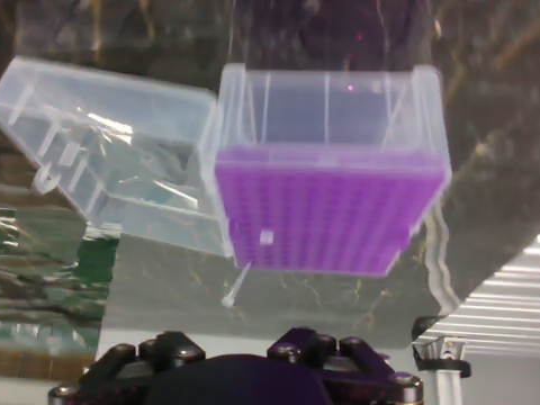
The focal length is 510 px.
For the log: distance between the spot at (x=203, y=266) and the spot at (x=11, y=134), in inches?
roughly 10 in
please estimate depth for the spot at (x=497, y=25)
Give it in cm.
The depth is 17 cm.
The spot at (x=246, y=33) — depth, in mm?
Depth: 177 mm.
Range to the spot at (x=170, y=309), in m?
0.60 m from the camera.
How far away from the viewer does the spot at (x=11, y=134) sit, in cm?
I'd estimate 21 cm.
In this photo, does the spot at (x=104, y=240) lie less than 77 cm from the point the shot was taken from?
Yes.
